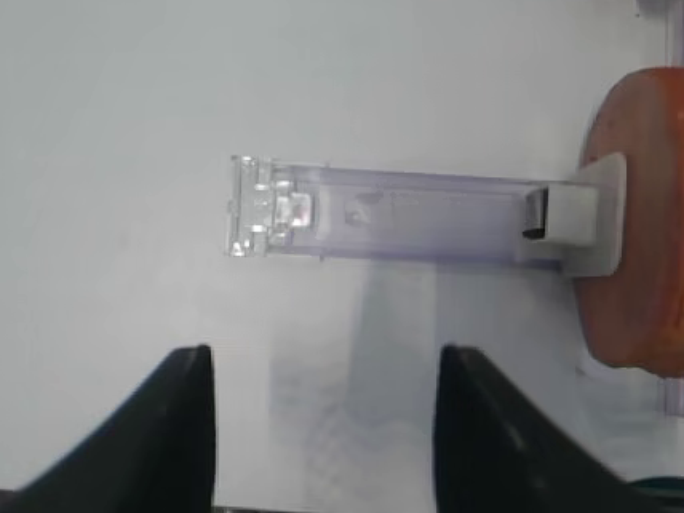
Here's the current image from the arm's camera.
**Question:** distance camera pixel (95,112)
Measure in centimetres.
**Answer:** approximately 29.6 centimeters

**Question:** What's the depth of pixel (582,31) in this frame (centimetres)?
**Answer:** approximately 30.0 centimeters

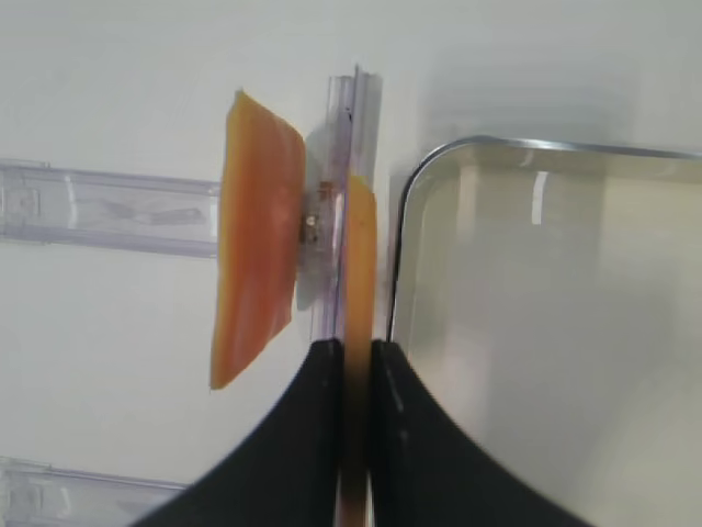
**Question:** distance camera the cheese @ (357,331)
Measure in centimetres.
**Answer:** approximately 10.0 centimeters

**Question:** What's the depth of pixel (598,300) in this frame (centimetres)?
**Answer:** approximately 23.5 centimeters

